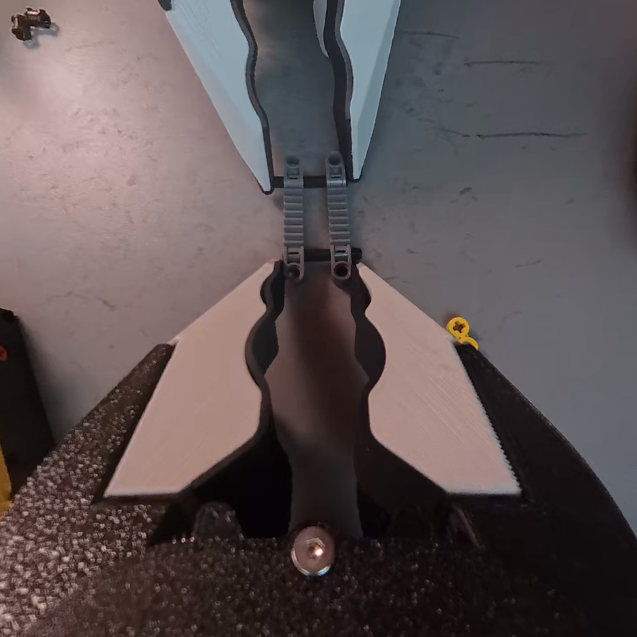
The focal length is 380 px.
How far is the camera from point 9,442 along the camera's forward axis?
129 mm

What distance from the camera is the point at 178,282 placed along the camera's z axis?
0.520ft

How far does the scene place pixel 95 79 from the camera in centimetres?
17.9

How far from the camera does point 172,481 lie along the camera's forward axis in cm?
6.6

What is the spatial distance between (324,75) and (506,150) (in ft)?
0.290

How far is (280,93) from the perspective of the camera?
17.3 cm

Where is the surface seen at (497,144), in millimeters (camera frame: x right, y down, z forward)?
(77, -75, 162)

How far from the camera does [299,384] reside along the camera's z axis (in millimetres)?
148

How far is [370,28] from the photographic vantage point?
0.126m

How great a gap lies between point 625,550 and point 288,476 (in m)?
0.105

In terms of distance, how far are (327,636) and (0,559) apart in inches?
1.87

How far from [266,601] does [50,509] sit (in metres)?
0.038

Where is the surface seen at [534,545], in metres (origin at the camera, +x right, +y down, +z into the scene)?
(0.032, 0.033, 0.057)

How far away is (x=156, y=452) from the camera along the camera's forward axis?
70 mm

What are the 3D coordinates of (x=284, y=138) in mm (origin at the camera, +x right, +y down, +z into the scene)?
(-15, -80, 168)

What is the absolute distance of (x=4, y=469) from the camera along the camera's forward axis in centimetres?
11.5
